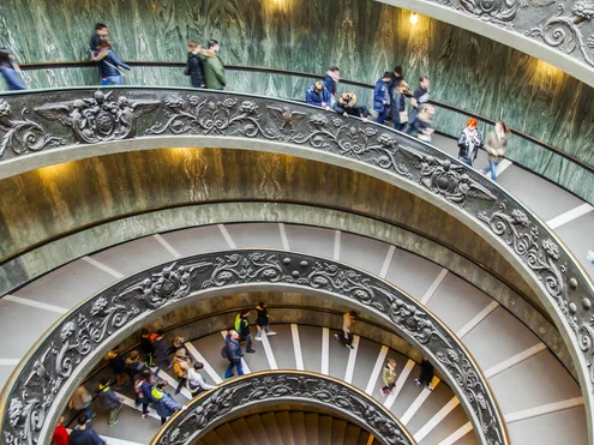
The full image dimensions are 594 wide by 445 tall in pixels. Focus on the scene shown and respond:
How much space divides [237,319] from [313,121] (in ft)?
18.0

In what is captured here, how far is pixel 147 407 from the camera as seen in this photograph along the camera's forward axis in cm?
1169

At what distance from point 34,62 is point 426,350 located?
10.0m

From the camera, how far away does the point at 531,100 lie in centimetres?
1055

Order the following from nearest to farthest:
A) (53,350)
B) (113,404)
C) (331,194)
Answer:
1. (53,350)
2. (113,404)
3. (331,194)

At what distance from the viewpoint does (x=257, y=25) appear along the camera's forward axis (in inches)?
465

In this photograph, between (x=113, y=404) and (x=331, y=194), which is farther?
(x=331, y=194)

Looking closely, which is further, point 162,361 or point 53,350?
point 162,361

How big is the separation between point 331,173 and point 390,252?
2.50m

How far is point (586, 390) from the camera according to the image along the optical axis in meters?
7.38

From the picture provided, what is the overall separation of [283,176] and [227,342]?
431cm

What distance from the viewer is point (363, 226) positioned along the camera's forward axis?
523 inches

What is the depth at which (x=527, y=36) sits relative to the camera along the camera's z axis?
9.08 metres

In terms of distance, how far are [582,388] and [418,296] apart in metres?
4.58

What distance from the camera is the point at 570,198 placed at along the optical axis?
1017cm

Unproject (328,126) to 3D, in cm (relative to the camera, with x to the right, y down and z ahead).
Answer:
(66, -203, 1088)

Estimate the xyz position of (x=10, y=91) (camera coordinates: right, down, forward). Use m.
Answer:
(-4.69, -2.14, 8.51)

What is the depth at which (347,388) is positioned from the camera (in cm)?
1291

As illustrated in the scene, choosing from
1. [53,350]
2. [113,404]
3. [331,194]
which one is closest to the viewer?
[53,350]

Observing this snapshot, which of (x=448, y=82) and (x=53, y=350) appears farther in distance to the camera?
(x=448, y=82)

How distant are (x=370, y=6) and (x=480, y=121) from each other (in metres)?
3.50

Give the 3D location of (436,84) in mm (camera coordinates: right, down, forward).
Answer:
(3137, -3108, 11588)

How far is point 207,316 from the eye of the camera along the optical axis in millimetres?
14157
